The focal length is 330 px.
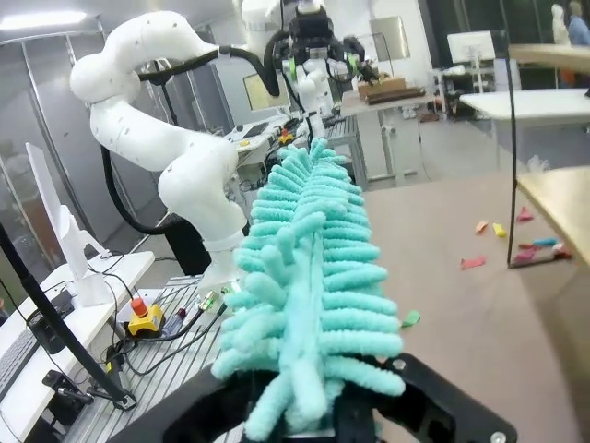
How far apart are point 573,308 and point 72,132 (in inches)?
142.17

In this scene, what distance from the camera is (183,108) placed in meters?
4.396

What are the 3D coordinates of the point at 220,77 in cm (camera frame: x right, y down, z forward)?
(-133.2, -268.2, 538.9)

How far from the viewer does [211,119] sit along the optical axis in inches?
200.53

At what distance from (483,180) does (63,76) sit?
11.439ft

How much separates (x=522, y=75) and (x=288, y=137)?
528.4cm

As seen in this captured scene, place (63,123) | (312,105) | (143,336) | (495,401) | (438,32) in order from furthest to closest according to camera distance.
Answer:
(438,32) > (63,123) > (312,105) > (143,336) > (495,401)

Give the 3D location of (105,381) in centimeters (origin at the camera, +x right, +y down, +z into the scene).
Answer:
(-32.7, 26.2, 46.2)

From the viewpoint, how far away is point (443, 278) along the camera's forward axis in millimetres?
509

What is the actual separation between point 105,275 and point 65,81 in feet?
9.128

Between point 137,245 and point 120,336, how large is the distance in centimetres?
300.1

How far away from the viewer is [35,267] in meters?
2.135

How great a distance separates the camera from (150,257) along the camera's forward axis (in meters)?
0.983

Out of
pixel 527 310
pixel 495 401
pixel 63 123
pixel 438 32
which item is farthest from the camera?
pixel 438 32

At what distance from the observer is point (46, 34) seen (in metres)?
2.069

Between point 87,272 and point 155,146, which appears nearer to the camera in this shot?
point 155,146

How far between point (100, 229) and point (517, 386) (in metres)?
3.538

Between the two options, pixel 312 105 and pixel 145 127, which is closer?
pixel 145 127

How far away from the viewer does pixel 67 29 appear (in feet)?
7.597

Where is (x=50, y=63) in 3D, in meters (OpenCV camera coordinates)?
(-2.313, -1.560, 2.222)

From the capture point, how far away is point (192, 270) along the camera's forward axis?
2365 mm

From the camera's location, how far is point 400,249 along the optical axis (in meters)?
0.614

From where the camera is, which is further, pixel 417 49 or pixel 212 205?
pixel 417 49
